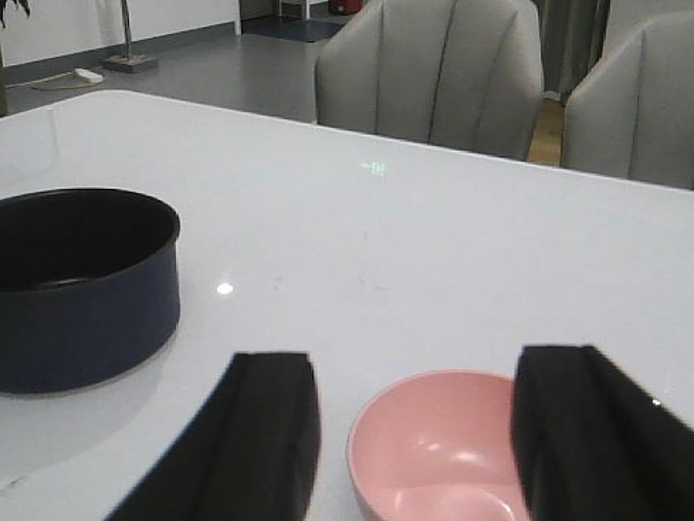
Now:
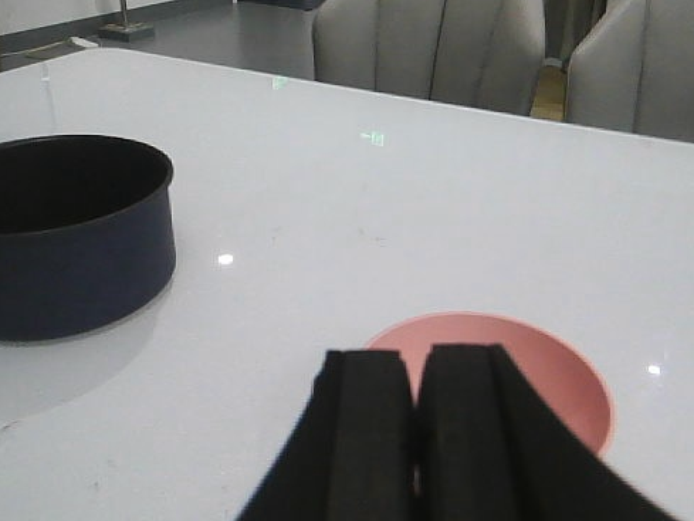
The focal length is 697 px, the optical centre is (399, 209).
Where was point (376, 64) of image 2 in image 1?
[377, 107]
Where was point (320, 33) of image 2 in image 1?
[322, 76]
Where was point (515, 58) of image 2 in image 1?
[514, 100]
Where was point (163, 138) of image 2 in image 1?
[169, 182]
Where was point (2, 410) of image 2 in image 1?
[9, 466]
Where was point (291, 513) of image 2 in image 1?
on the gripper
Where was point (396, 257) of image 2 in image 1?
[396, 308]
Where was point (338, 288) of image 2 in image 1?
[339, 340]
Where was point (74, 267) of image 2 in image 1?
[82, 323]
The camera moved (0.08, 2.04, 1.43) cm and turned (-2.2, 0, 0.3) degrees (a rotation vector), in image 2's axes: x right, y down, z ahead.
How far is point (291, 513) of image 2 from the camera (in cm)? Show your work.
Match in image 1: it moves with the camera, so can't triangulate
Depth by eye ≈ 7.5 cm
